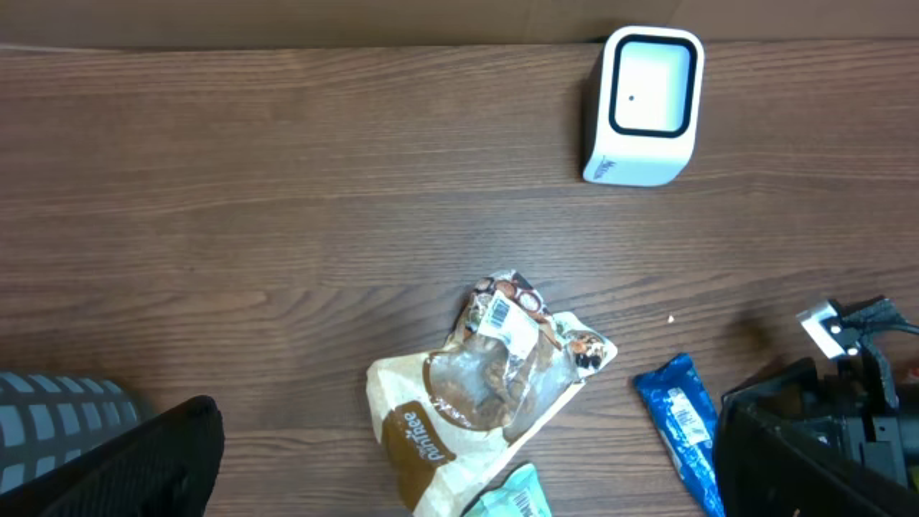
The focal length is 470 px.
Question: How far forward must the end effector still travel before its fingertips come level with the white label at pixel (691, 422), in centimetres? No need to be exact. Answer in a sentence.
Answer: Depth-wise, along the approach, the white label at pixel (691, 422) lies in front of the fingers by 23 cm.

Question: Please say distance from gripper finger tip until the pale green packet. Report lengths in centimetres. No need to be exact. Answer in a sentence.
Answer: The pale green packet lies roughly 34 cm from the fingertips.

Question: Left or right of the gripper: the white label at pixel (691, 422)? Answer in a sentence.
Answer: Measured against the claw, the white label at pixel (691, 422) lies right.

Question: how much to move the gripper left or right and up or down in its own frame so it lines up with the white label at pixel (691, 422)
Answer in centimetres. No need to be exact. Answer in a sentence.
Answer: Move the gripper 20 cm to the right and 23 cm down.

